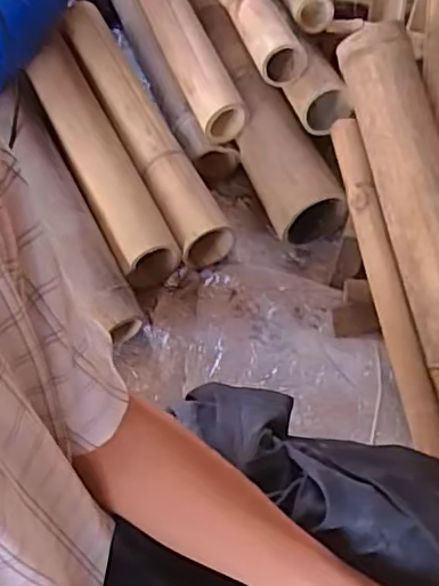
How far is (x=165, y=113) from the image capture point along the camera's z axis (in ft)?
3.337

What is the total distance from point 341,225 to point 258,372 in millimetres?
258

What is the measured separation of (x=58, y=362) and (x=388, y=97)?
26.24 inches

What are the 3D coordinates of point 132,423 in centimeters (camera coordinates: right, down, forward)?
(-6.1, 9.1, 45.5)

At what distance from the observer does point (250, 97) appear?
97.7 cm

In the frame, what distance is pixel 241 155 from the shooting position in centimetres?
97.8

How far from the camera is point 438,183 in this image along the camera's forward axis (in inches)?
33.07

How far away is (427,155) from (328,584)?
537 mm

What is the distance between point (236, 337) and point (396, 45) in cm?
42.0

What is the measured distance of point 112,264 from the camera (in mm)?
844

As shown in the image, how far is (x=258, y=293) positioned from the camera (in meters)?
0.922

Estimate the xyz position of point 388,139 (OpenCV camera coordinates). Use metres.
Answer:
(0.212, -0.192, 0.879)

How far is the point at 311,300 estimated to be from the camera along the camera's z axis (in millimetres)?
916

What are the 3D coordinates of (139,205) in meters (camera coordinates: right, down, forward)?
(-0.110, -0.117, 0.903)

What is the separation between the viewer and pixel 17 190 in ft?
1.004

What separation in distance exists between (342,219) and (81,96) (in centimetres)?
41.7

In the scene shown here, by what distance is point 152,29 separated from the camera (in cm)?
107.3

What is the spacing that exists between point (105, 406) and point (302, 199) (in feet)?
1.865
